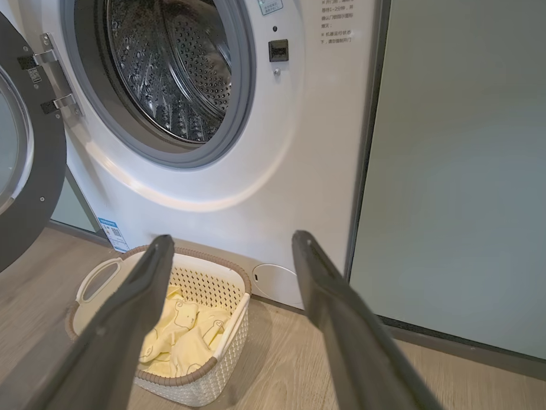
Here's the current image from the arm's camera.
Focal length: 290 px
distance camera the spot at pixel (522, 25)
a. 9 inches b. 6 inches
a
distance camera the spot at pixel (149, 80)
a. 20 inches b. 12 inches
a
distance camera the spot at pixel (447, 116)
a. 6 inches b. 8 inches c. 12 inches
c
distance camera the spot at pixel (8, 370)
a. 11 inches b. 20 inches c. 39 inches
b
distance camera the spot at pixel (110, 221)
a. 38 inches b. 55 inches c. 26 inches d. 79 inches
c
distance camera the spot at pixel (535, 202)
a. 13 inches b. 1 inch c. 3 inches d. 6 inches
a
How far away from the viewer does the spot at pixel (139, 207) sit?
a. 36 inches b. 23 inches
b
Give the 3D distance separating the spot at pixel (447, 116) and the spot at pixel (535, 202).
a. 5 inches b. 2 inches
a
